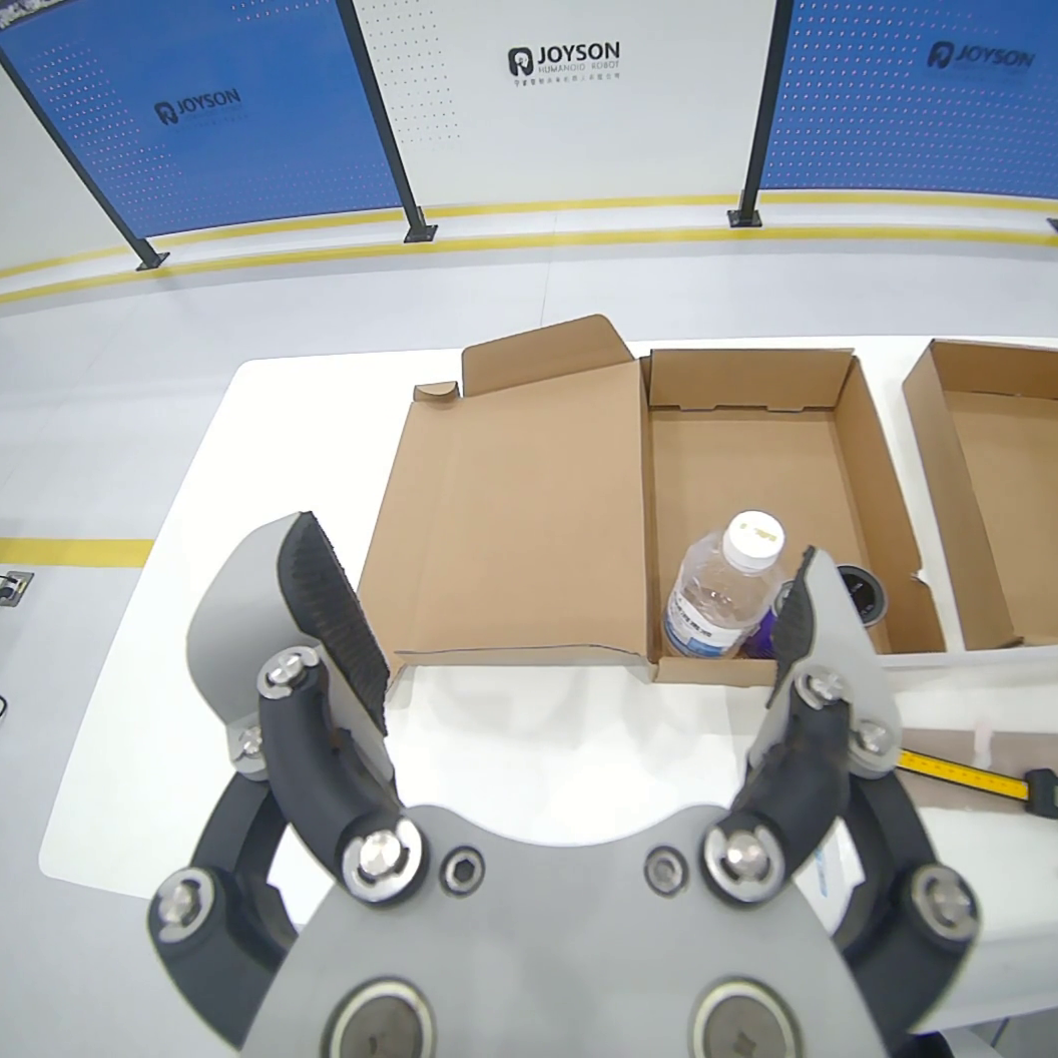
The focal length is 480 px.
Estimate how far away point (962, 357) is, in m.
0.486
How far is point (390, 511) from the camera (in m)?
0.487
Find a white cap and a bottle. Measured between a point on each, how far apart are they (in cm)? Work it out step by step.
White cap: at (755, 538), depth ≈ 26.1 cm
Bottle: at (728, 578), depth ≈ 28.5 cm
Gap across the image ≈ 2.5 cm
Depth gap = 28.5 - 26.1 = 2.4 cm
Total distance = sqrt(gap across the image^2 + depth gap^2) = sqrt(2.5^2 + 2.4^2) = 3.5 cm
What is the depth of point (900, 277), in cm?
183.6
